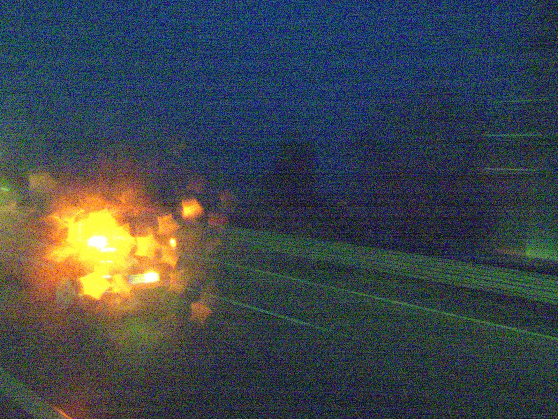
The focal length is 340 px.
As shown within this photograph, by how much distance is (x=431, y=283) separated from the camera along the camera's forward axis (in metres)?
11.8

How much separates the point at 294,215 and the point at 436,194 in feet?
33.4

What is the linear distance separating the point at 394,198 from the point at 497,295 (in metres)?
10.2

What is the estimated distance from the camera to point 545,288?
9.73 m

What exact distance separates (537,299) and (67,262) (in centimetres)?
1142

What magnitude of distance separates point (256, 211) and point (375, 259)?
1675cm

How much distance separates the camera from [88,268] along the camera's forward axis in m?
3.92

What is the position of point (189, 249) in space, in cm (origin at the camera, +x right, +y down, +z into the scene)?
(-101, 43, 382)

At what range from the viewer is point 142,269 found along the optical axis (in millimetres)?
3571

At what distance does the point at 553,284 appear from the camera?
969 cm

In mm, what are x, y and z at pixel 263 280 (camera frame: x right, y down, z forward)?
(-418, 1787, 9011)

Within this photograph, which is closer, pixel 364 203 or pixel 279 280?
pixel 279 280

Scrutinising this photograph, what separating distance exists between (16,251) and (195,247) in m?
3.00

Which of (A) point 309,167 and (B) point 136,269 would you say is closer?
(B) point 136,269

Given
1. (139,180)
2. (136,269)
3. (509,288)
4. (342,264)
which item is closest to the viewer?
(136,269)

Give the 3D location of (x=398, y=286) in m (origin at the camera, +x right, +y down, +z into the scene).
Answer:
(3.90, 2.43, 11.40)

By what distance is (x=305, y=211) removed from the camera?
28051 mm

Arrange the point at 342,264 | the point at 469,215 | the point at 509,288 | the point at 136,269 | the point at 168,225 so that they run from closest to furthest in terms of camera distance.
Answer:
the point at 136,269 < the point at 168,225 < the point at 509,288 < the point at 342,264 < the point at 469,215

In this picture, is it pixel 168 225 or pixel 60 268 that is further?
pixel 60 268

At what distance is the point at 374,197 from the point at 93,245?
24.8 meters

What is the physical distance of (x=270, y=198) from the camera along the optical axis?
94.0 ft

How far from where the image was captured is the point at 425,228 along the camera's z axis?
26.6 m

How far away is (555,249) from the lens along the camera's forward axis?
1130 centimetres
